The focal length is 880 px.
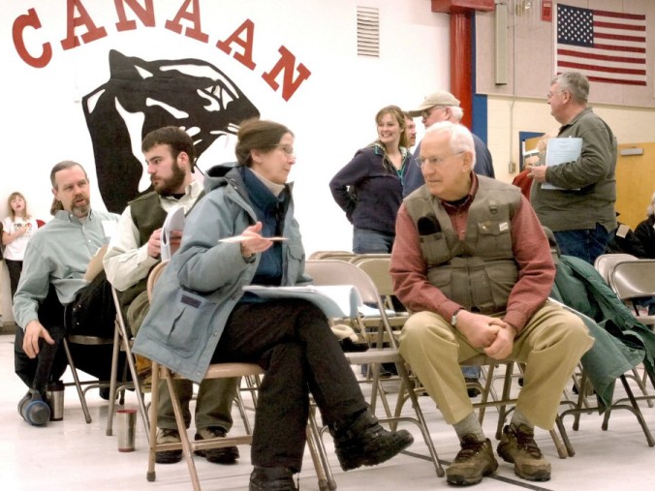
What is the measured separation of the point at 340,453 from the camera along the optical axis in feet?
8.47

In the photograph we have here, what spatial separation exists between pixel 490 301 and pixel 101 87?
6.43 m

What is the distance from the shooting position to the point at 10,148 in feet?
27.6

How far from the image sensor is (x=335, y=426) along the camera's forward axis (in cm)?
257

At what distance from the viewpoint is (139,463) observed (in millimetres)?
3215

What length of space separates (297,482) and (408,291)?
2.63 feet

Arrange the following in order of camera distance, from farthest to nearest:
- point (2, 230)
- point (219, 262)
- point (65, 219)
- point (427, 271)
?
point (2, 230) > point (65, 219) > point (427, 271) > point (219, 262)

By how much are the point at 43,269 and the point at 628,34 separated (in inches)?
366

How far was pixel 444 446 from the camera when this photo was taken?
11.3ft

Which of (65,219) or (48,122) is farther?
(48,122)

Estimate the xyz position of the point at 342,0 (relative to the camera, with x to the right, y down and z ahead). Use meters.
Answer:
(0.17, -2.74, 9.81)

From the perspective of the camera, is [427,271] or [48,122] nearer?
[427,271]

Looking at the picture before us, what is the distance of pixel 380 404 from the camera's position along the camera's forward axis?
180 inches

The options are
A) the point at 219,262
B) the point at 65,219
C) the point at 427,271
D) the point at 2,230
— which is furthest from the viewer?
the point at 2,230

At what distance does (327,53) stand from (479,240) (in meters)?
6.93

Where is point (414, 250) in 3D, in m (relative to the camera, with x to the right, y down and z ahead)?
(0.32, 0.02, 3.22)

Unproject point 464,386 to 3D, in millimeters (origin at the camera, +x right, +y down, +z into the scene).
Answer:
(464, 479, 2970)

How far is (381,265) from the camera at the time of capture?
4161 mm

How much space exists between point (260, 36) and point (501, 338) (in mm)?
7029

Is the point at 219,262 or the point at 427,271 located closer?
the point at 219,262

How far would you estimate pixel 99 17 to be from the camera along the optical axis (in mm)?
8683

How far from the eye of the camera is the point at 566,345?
9.68ft

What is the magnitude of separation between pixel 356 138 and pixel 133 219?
6.42m
